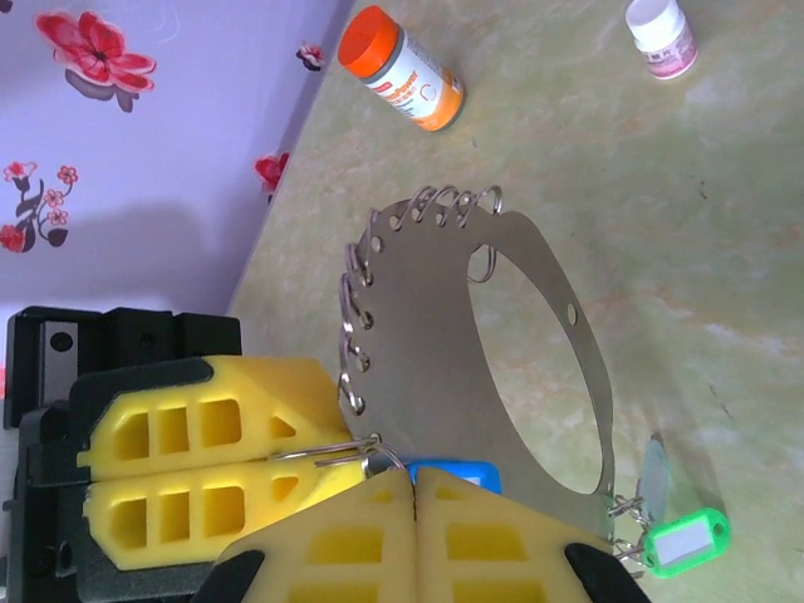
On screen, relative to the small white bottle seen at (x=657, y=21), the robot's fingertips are lower.
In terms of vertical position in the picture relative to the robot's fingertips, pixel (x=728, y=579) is further down.
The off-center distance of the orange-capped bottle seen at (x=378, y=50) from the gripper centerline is 22 mm left.
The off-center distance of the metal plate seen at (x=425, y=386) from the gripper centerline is 3 mm right.
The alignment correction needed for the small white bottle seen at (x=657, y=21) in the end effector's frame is 142 mm right and 102 mm up.
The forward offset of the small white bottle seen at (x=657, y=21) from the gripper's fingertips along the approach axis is 248 mm.
